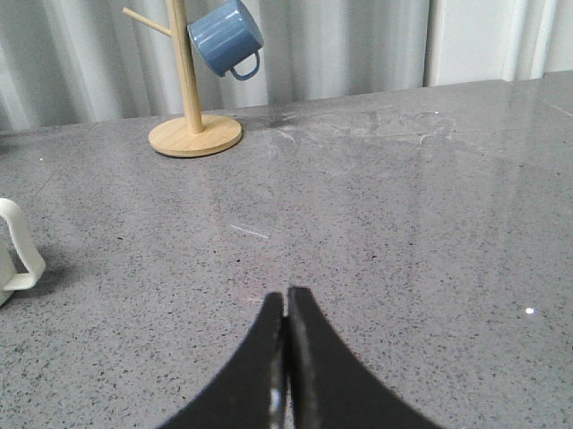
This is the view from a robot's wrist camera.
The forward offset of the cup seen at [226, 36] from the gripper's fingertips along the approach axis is 43.8 centimetres.
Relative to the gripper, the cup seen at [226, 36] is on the left.
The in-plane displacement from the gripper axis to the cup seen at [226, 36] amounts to 6.7 centimetres to the left and 7.5 centimetres up.
